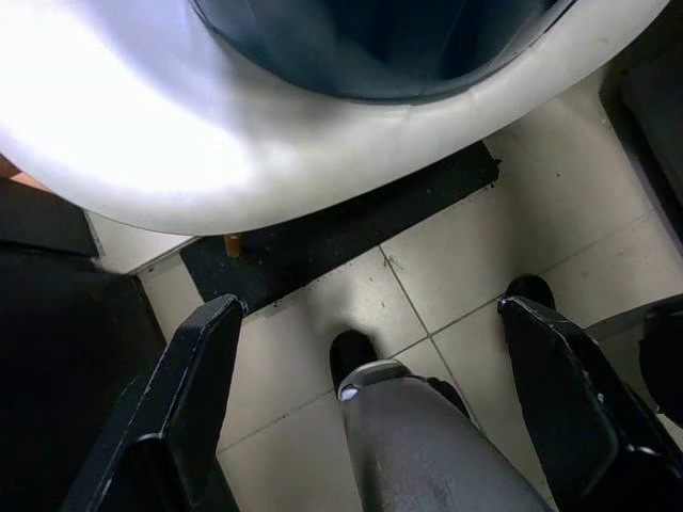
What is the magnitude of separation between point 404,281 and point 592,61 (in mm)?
432

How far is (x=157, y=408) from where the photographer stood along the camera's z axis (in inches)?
2.71

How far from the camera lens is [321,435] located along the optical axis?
656mm

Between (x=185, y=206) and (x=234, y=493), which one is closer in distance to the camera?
(x=185, y=206)

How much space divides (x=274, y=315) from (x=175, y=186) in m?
0.44

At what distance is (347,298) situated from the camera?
67.0 cm

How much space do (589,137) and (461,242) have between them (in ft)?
0.89

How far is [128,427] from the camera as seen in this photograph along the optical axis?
6.7 centimetres

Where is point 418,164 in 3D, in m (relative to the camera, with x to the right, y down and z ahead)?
(0.050, -0.057, 0.278)

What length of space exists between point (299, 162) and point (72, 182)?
0.423ft

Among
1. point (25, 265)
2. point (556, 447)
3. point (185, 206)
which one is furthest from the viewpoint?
point (25, 265)

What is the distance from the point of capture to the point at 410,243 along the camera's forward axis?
2.213 feet

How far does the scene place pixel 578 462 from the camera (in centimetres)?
7.5

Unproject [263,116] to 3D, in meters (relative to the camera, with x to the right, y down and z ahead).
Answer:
(-0.047, -0.083, 0.265)

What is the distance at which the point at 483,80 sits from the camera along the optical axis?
269mm

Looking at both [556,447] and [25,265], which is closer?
[556,447]

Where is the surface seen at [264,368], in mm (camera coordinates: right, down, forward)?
(-117, 174, 666)

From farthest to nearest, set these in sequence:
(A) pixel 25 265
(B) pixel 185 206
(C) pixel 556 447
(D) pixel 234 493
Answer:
1. (D) pixel 234 493
2. (A) pixel 25 265
3. (B) pixel 185 206
4. (C) pixel 556 447

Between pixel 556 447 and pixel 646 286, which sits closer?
pixel 556 447

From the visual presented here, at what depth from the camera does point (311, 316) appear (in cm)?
67.0

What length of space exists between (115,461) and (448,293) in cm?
63.6

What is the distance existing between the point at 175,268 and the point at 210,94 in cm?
47.9

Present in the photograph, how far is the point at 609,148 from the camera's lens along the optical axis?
27.09 inches
